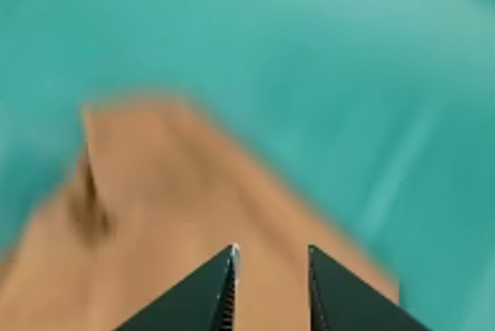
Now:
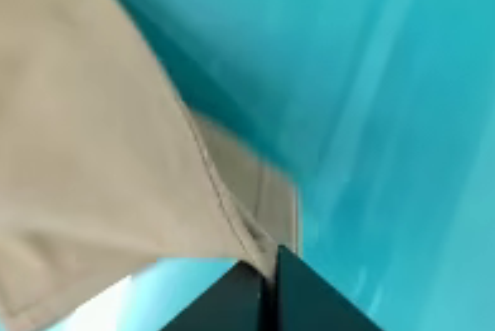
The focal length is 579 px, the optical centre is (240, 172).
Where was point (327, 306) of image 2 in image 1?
on the gripper
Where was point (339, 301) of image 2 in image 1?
on the gripper
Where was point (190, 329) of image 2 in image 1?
on the gripper
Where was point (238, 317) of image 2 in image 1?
on the gripper
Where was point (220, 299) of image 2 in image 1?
on the gripper
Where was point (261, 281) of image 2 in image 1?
on the gripper
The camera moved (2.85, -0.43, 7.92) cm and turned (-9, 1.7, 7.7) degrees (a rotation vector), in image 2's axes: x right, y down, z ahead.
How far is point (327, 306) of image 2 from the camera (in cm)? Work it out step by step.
In image 1: it moves with the camera, so can't triangulate
Estimated depth ≈ 12.3 cm
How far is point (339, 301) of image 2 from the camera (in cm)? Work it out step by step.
In image 1: it moves with the camera, so can't triangulate
Estimated depth ≈ 12.5 cm
